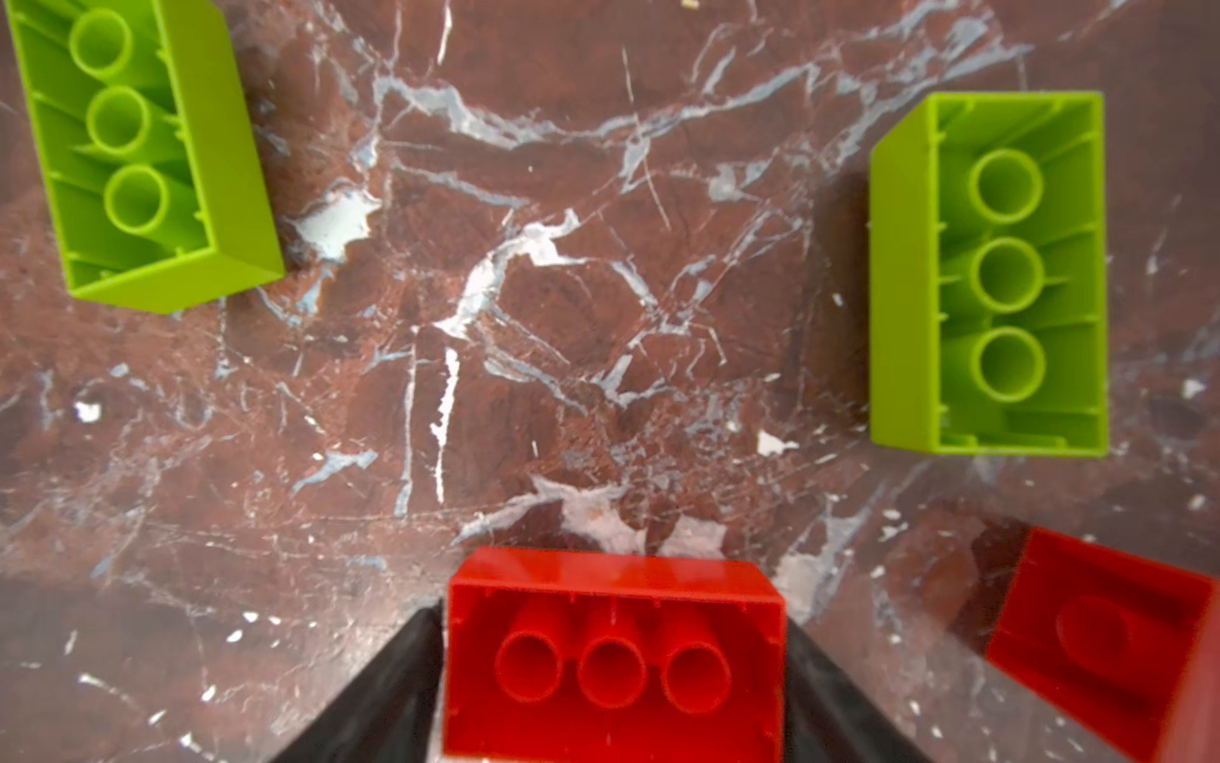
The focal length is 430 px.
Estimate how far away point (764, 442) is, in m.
0.103
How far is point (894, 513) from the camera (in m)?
0.102
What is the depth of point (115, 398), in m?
0.109
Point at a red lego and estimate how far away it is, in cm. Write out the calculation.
Position in the image: (616, 658)
Edge pixels: (448, 651), (784, 664)
Size in the image = sqrt((784 - 448)^2 + (664 - 651)^2) = 336 px
Physical size: about 6.2 cm
Distance from the camera = focal length * physical size / size in the image = 430 * 6.2 / 336 = 7.9 cm
